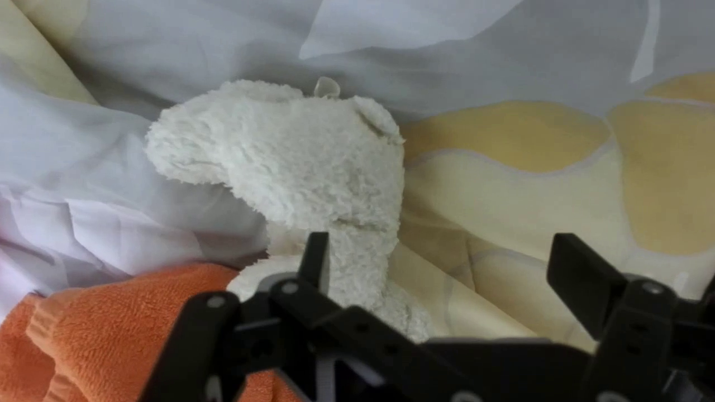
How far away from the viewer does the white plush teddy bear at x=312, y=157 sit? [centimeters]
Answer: 17.1 cm.
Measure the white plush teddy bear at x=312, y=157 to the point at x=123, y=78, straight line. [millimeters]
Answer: 125 mm.
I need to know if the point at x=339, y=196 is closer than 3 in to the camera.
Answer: Nope.
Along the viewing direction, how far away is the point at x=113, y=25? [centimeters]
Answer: 20.8 cm.
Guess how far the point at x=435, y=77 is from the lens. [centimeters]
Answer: 21.7 cm.
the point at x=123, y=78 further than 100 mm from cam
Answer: Yep.
